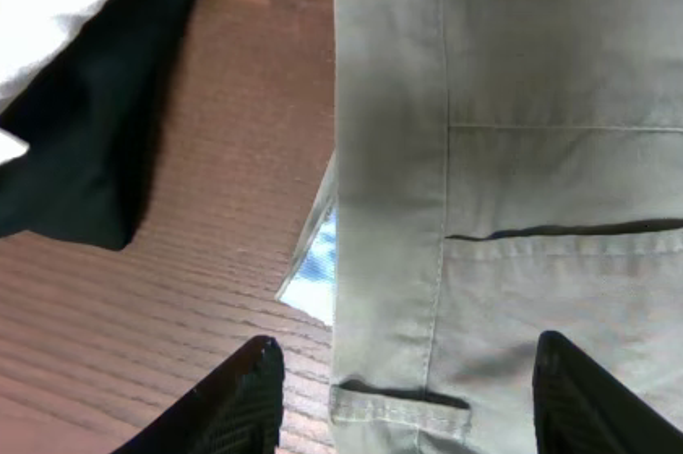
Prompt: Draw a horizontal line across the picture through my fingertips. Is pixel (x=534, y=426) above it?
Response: no

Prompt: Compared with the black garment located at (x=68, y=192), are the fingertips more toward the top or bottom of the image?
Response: bottom

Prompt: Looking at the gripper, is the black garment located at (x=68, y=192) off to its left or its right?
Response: left

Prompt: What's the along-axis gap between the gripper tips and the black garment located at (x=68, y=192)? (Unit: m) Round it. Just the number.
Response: 0.08

